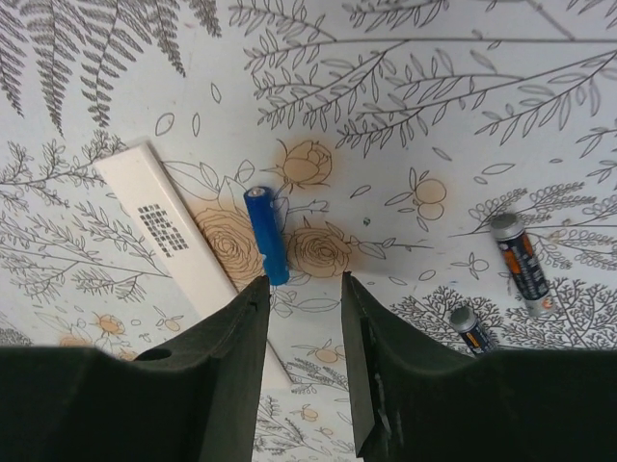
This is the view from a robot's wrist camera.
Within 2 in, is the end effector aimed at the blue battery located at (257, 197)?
yes

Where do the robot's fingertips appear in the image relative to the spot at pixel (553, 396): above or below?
above

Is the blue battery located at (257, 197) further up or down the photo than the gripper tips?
up

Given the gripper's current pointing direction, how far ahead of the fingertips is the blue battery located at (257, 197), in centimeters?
1.9

